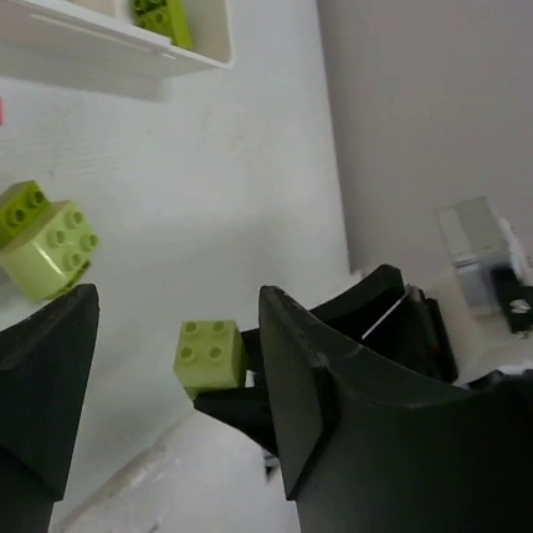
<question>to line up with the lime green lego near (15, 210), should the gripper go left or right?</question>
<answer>left</answer>
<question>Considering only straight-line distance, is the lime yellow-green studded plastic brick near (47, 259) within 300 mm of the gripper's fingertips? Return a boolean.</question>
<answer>true</answer>
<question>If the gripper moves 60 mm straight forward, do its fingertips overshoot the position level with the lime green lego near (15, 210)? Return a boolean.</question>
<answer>false</answer>
